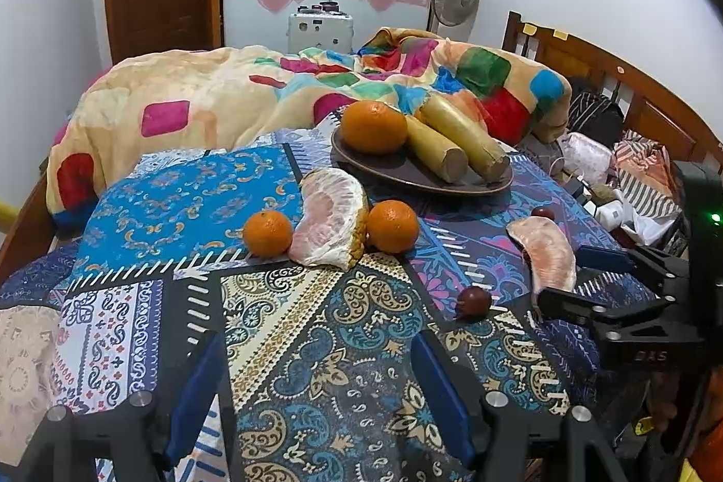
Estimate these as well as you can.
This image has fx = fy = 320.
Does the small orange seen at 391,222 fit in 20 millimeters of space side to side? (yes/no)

no

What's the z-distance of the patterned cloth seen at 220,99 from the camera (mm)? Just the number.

506

